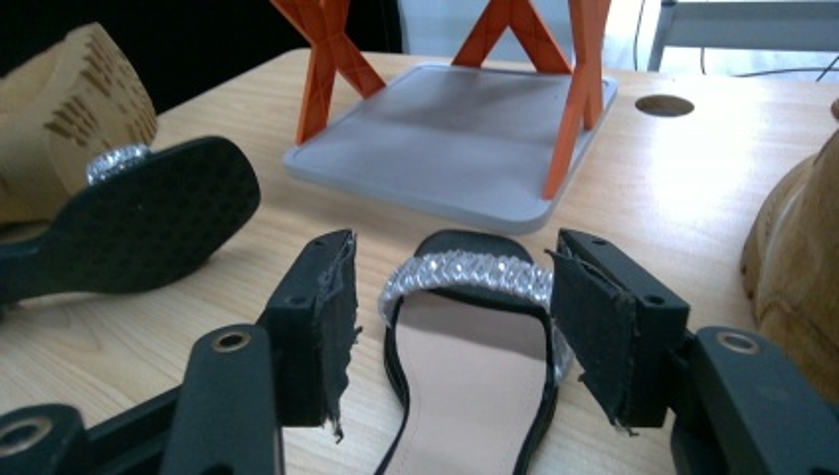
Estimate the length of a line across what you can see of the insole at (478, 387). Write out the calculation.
Actual span ≈ 5.8 cm
Edges: (408, 382), (541, 392)
Span in pixels = √((541 − 408)² + (392 − 382)²) = 133 px
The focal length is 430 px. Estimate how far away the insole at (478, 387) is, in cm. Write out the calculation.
Depth = focal length × actual span / span in pixels = 430 × 5.8 / 133 = 18.8 cm
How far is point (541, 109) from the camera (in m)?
0.40
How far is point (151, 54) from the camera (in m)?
1.02
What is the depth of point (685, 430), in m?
0.07
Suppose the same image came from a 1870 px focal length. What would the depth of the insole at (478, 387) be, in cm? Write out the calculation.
Depth = focal length × actual span / span in pixels = 1870 × 5.8 / 133 = 81.5 cm
